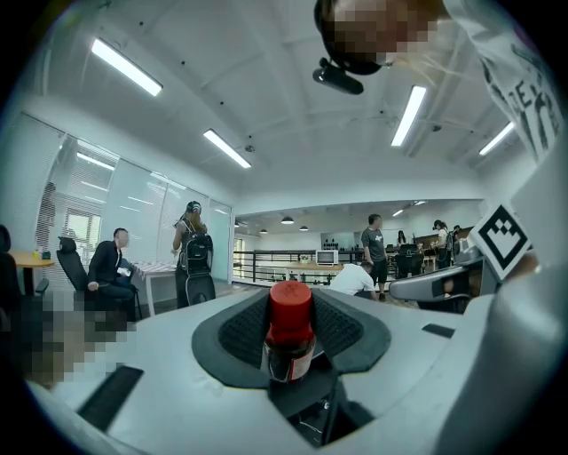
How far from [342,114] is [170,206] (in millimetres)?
4012

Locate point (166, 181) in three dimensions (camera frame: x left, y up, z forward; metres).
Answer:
(2.417, 0.890, 2.070)

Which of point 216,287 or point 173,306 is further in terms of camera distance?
point 216,287

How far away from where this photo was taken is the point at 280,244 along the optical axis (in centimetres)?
551.4

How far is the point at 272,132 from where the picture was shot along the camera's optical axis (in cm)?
279.4

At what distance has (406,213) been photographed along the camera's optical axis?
4.500 metres

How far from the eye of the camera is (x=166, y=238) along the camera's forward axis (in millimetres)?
2078

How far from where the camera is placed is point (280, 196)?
368.8 centimetres

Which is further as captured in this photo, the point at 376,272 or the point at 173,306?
the point at 376,272

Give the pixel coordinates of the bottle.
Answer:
[289, 350]

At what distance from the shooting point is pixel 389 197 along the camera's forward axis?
2.771 m

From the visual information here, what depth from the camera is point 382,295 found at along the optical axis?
219.9 centimetres

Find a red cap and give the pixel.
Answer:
[291,307]

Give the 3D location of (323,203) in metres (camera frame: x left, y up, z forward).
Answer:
(-0.905, 0.583, 3.281)

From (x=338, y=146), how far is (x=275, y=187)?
2079mm

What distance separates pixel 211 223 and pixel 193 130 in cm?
234.2

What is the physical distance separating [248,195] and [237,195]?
415mm

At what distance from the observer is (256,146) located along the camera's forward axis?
10.419 feet
